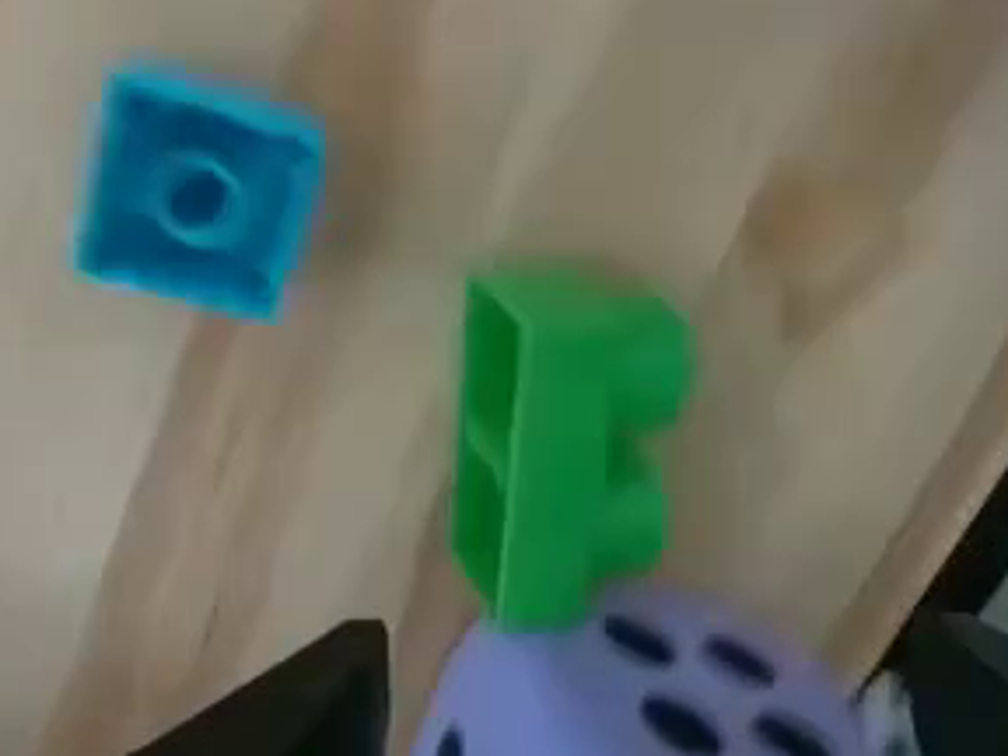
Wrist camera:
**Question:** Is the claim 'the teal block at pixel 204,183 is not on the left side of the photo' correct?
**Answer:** No

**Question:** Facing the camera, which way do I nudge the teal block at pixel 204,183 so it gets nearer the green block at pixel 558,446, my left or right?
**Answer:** Left

